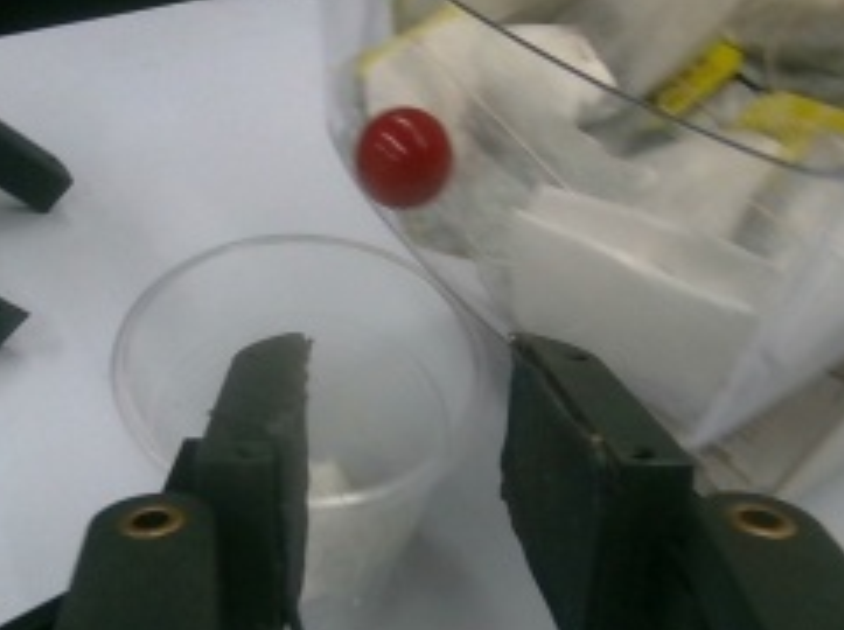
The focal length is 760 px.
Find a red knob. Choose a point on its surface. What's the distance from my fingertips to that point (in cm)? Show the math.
Where the fingertips would meet: pixel (398, 387), depth ≈ 11.2 cm
Red knob: pixel (404, 159), depth ≈ 12.6 cm
Forward = object depth - fingertip depth = 12.6 - 11.2 = 1.4 cm
Right of the fingertips ≈ 0.2 cm
Down from the fingertips ≈ -3.7 cm
Total distance = √(forward² + right² + down²) = √(1.4² + 0.2² + (-3.7)²) = 4.0 cm
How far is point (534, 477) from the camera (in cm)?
9.3
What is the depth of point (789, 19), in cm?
16.5
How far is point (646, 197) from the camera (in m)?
0.109
